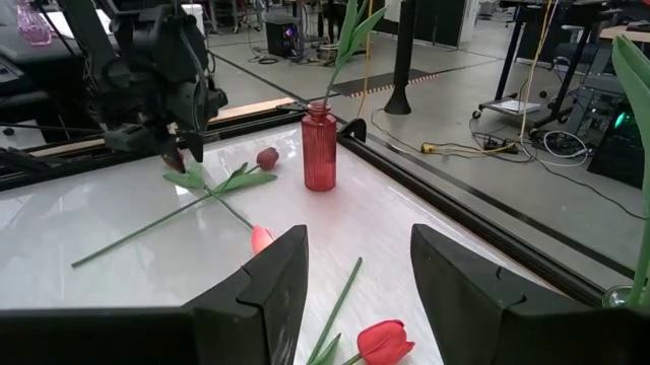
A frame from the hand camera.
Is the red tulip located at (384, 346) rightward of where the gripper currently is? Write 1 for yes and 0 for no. 1
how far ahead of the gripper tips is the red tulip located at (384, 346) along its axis About 11.9 centimetres.
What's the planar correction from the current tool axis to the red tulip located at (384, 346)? Right by 3.7 centimetres; down by 17.4 centimetres.
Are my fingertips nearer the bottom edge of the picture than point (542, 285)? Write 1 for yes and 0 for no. 0.
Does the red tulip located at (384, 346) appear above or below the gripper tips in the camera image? Below.
